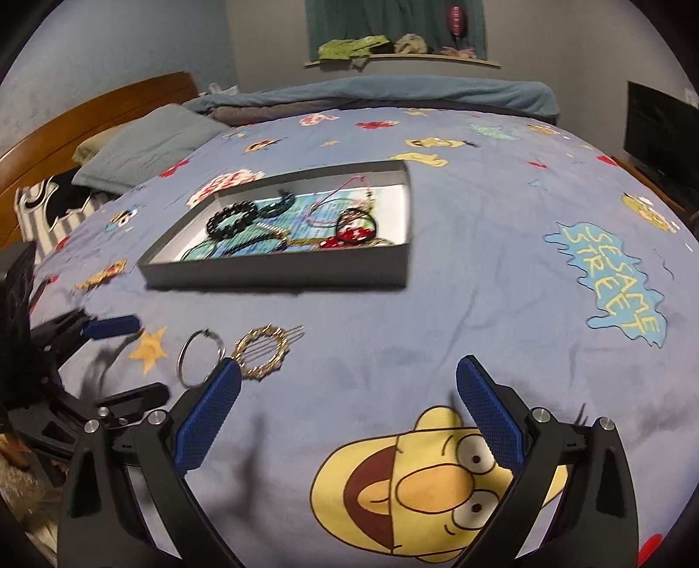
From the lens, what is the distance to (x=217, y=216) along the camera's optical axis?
13.60 inches

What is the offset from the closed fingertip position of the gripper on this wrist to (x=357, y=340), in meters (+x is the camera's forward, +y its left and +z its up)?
(0.031, -0.006, 0.004)

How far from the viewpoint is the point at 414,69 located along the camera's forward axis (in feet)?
5.167

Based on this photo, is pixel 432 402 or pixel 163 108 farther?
pixel 163 108

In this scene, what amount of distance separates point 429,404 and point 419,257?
123 millimetres

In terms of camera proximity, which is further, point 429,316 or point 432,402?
point 429,316

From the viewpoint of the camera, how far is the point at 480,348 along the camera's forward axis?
0.447 feet

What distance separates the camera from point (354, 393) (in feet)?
0.446

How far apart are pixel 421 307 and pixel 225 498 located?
0.174 meters

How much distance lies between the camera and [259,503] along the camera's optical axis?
0.345 ft

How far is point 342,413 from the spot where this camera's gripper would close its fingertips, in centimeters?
3.0

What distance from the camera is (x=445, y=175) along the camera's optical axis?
1.103 feet

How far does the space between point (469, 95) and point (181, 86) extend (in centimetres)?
171.2

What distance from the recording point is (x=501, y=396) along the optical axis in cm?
7.6

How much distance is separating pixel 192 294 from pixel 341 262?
0.150 m

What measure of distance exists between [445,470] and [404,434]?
2.9 cm

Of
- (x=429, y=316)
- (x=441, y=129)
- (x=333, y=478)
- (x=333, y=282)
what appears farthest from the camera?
(x=441, y=129)

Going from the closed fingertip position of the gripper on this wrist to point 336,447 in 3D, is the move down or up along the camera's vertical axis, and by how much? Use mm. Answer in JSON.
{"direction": "down", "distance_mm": 45}

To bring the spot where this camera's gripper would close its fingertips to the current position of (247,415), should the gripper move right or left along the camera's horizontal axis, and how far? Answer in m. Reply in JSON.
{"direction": "left", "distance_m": 0.059}

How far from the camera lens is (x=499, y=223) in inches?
9.16

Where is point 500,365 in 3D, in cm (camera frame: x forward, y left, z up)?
(12.5, -8.5, -4.3)

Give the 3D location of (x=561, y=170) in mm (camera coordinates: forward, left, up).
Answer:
(340, -396, 214)

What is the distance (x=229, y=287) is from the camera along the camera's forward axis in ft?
0.728

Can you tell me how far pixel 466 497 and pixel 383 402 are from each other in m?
0.068

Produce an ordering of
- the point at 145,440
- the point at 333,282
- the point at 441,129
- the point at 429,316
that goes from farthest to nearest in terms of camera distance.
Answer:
1. the point at 441,129
2. the point at 333,282
3. the point at 429,316
4. the point at 145,440

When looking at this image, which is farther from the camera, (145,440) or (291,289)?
(291,289)

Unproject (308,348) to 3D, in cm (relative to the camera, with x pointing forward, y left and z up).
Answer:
(16.1, 2.3, -3.8)
